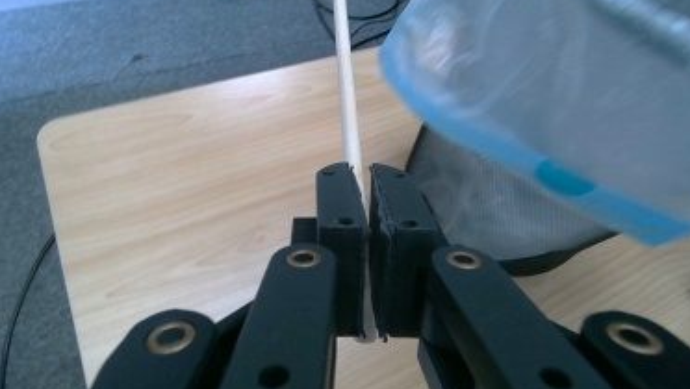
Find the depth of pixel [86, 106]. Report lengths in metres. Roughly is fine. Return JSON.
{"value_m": 1.15}

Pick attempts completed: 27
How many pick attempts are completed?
27 pick attempts are completed.

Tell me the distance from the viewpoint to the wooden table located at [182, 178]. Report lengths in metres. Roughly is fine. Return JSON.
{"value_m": 0.39}

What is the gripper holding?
It is holding a thin, pale stick.

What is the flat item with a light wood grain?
A table top.

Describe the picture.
A black gripper holds a thin pale stick above a light wood table, with a translucent blue-edged item and a grey mesh item on the right and grey carpet behind.

